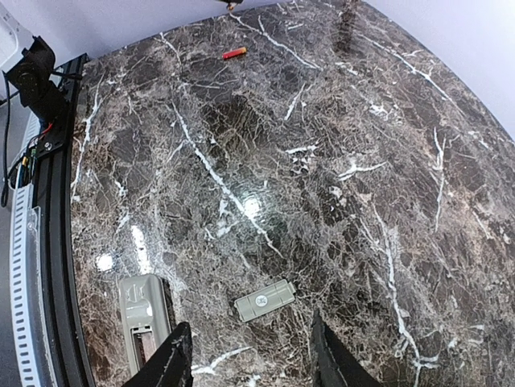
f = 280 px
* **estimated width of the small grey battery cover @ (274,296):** 2.3 cm.
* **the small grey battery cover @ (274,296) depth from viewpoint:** 25.6 cm.
